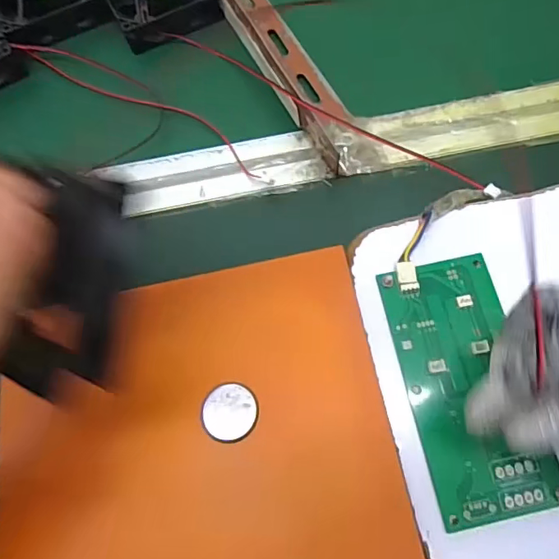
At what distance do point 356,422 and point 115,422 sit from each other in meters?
0.12

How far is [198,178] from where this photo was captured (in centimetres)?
35.4

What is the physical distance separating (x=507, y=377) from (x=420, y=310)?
0.289 ft

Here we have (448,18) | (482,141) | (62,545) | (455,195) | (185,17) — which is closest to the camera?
(62,545)

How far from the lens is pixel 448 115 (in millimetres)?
350

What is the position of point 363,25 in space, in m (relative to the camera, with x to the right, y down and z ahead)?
(0.092, -0.277, 0.526)

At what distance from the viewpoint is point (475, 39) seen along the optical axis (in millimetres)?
535

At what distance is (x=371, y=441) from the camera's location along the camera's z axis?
0.900ft

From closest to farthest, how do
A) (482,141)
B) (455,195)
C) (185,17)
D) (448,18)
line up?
(455,195), (482,141), (185,17), (448,18)

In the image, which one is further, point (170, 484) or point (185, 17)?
point (185, 17)

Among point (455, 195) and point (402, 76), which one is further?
point (402, 76)

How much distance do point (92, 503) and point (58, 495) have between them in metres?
0.02

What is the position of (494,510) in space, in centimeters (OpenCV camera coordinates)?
(10.7, 11.3, 25.6)

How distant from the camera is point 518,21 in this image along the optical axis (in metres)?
0.52

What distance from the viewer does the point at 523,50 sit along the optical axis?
53.5 centimetres

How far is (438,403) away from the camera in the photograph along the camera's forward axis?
273mm

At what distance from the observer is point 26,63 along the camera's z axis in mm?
393

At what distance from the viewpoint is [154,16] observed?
38.3 cm

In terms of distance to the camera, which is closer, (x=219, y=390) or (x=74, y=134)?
(x=219, y=390)

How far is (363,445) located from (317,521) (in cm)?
4.4

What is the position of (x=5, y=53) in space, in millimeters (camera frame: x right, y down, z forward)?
(-207, -171, 384)

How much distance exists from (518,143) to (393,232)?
122mm

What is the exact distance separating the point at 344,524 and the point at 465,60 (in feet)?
1.64
